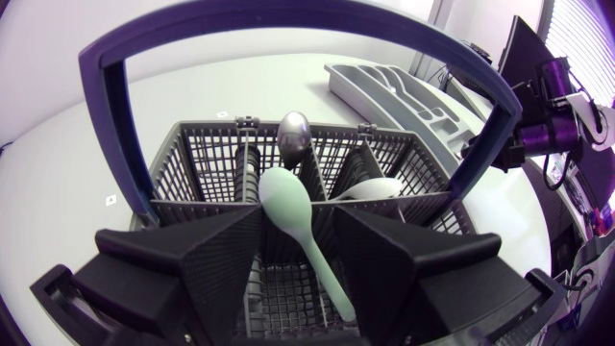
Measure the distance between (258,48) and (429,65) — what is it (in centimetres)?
65.7

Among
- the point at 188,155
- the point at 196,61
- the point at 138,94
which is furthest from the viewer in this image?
the point at 196,61

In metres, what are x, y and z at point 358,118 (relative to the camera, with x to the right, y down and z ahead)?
(0.120, -0.076, 0.416)

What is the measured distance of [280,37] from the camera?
0.600 meters

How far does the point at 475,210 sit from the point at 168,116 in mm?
574

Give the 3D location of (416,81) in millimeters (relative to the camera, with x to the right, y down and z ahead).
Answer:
(335, -215, 527)

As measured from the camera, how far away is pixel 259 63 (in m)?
0.547

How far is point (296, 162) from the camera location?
0.176m

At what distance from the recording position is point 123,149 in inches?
3.11

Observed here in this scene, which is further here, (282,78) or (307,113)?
(282,78)

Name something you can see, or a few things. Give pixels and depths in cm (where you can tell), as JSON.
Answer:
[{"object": "white spoon", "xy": [370, 188], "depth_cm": 15.0}, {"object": "mint-green spoon", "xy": [286, 196]}, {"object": "metal spoon", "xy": [294, 135], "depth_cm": 16.4}]

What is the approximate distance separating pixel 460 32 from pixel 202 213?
6.912 feet

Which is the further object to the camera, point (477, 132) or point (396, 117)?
point (477, 132)

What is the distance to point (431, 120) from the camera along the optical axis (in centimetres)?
38.1

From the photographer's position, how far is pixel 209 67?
1.628 feet

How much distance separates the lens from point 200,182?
20.5 centimetres

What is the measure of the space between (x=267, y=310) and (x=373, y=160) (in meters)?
0.165

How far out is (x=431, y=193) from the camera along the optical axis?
0.460 ft
